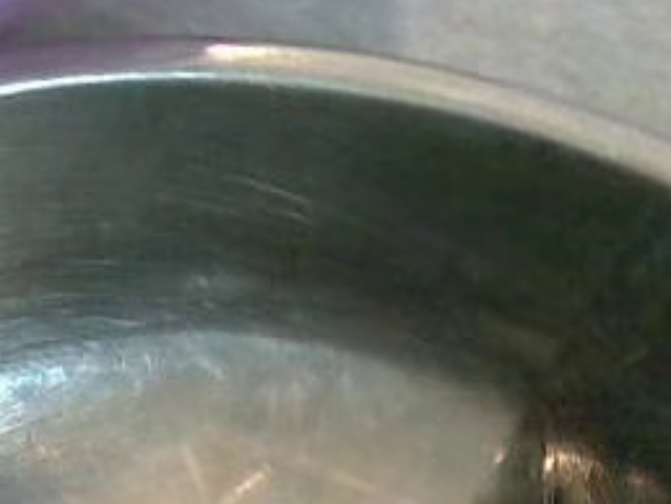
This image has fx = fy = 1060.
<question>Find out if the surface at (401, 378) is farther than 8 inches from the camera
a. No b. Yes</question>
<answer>a</answer>
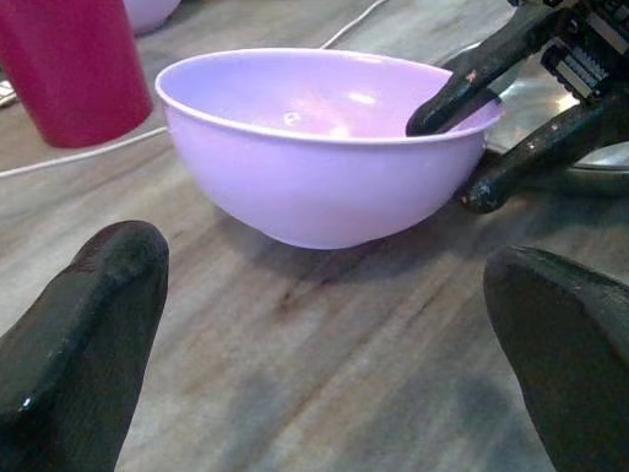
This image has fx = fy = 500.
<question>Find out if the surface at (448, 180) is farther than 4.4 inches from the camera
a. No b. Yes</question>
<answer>b</answer>
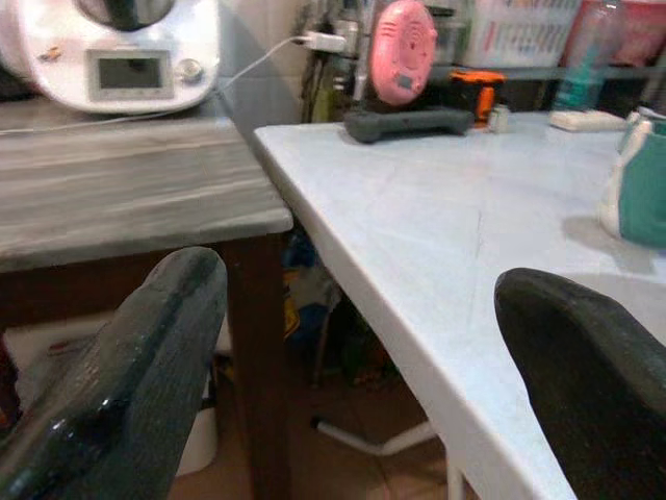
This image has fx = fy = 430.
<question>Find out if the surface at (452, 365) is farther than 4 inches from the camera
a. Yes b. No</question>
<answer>a</answer>
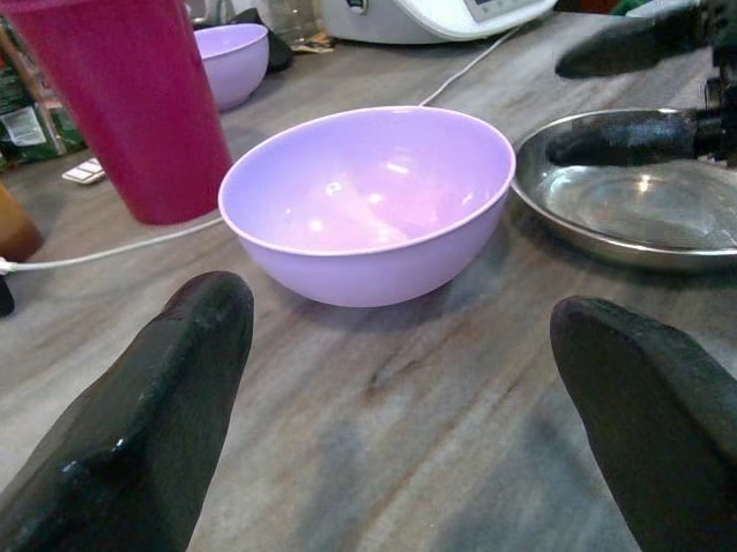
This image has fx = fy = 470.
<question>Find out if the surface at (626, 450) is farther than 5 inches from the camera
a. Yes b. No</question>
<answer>b</answer>
